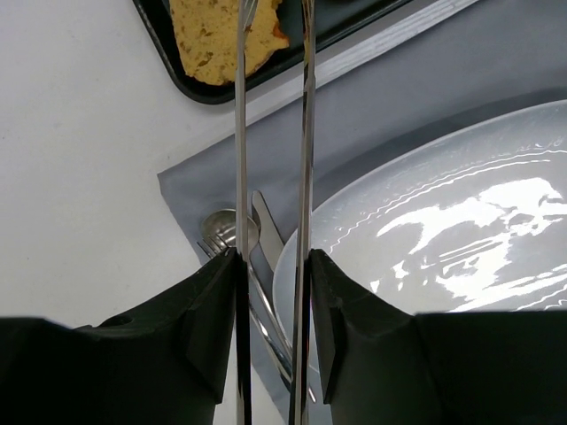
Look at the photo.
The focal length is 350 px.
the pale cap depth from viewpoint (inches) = No pale cap in view.
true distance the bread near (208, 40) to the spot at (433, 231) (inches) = 9.0
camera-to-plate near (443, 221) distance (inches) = 10.7
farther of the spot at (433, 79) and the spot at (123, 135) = spot at (123, 135)
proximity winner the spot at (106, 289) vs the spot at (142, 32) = spot at (142, 32)
